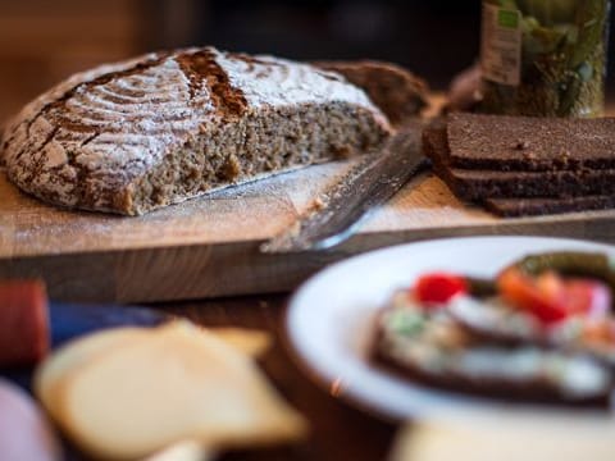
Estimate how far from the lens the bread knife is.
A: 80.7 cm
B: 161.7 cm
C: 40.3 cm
A
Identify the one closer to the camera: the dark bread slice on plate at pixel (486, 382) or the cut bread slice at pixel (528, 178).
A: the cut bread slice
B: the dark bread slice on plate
B
